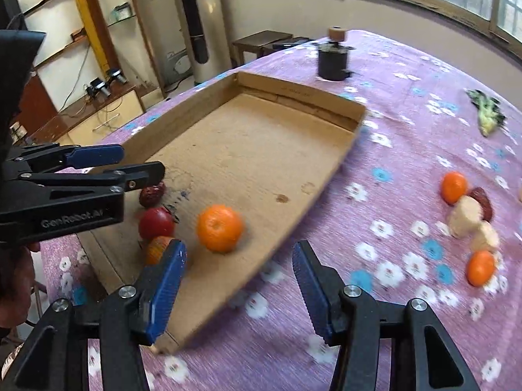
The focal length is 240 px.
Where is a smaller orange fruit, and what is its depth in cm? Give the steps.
Position in the image: (219, 225)
Edge pixels: (208, 249), (229, 208)
Size in the image = sqrt((229 - 208)^2 + (249 - 208)^2) = 46 px
Actual size ≈ 3.6 cm
Depth = focal length * actual size / size in the image = 240 * 3.6 / 46 = 18.8 cm
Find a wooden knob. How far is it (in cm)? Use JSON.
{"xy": [337, 34], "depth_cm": 31.7}
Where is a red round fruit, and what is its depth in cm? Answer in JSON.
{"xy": [156, 221], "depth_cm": 19.1}
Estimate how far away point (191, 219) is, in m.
0.22
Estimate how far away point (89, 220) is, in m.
0.10
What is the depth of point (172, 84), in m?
2.12
